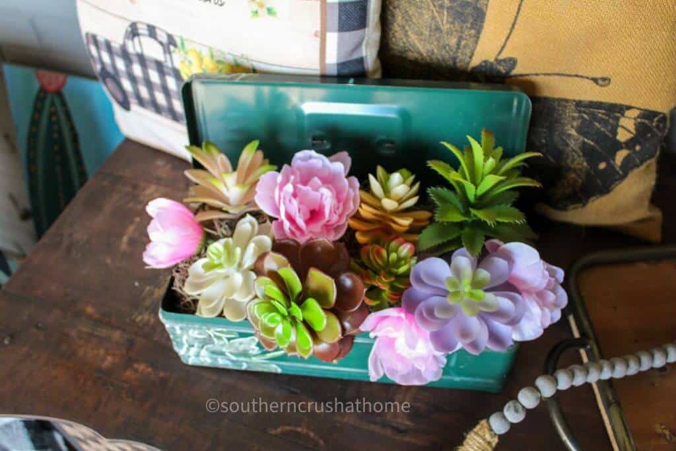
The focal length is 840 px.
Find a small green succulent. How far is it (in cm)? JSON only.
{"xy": [477, 198], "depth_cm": 80.0}
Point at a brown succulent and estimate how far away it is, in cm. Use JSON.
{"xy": [307, 300], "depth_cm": 72.9}
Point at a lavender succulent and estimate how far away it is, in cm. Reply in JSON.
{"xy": [465, 302], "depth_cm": 73.1}
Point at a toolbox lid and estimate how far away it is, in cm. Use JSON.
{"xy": [353, 117], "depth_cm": 90.3}
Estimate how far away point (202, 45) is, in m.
0.937
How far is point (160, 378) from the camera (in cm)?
88.0
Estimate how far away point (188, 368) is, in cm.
88.8
